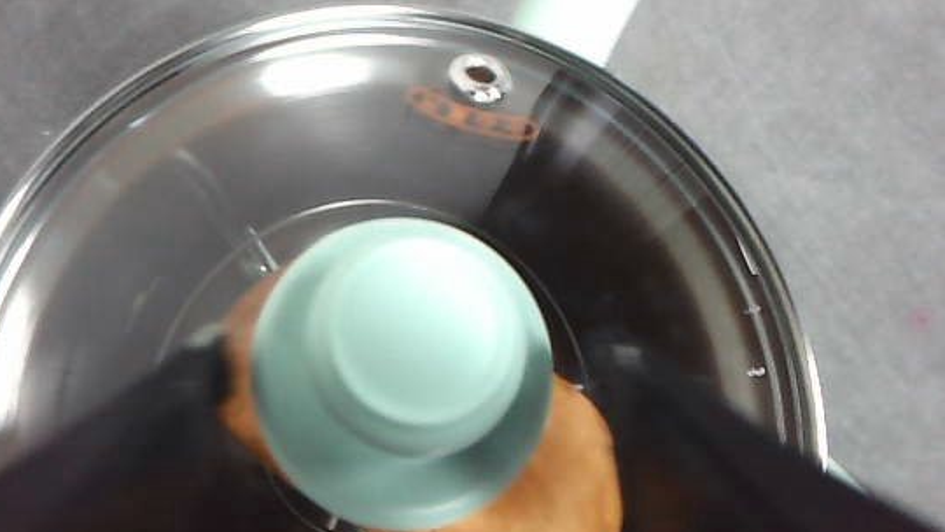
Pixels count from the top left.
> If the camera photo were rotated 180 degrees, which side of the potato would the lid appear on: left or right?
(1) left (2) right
2
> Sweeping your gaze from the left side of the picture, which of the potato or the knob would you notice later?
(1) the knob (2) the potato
2
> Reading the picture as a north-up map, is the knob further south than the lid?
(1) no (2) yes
2
